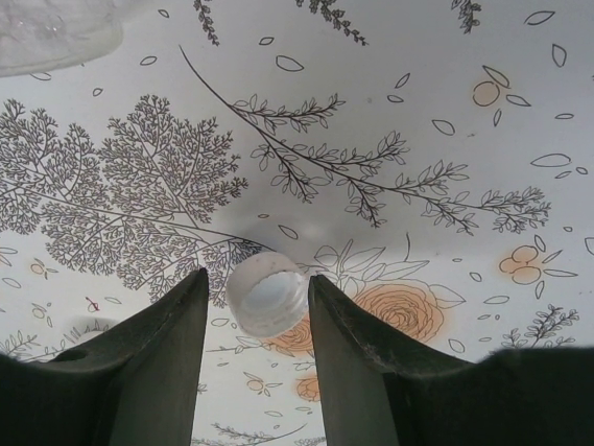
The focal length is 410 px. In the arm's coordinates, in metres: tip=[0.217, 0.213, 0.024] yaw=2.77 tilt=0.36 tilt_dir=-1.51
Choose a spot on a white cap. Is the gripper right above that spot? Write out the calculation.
White cap: at (267, 292)
Spot straight below the gripper: (257, 280)
Gap right in the picture ≈ 0.004 m
Gap up in the picture ≈ -0.003 m
Picture right, in the arm's axes = (cos(yaw), sin(yaw)) = (cos(2.77), sin(2.77)) = (-0.932, 0.363)
Picture up, in the arm's axes = (-sin(yaw), cos(yaw)) = (-0.363, -0.932)
Move = gap right × picture right + gap up × picture up = 0.004 × (-0.932, 0.363) + (-0.003) × (-0.363, -0.932) = (-0.003, 0.004) m
Goal = tip + move = (0.217, 0.213) + (-0.003, 0.004) = (0.214, 0.217) m
Distance to move = √((-0.003)² + 0.004²) = 0.005 m
Lined up (within 0.02 m)? 0.005 < 0.02, so yes
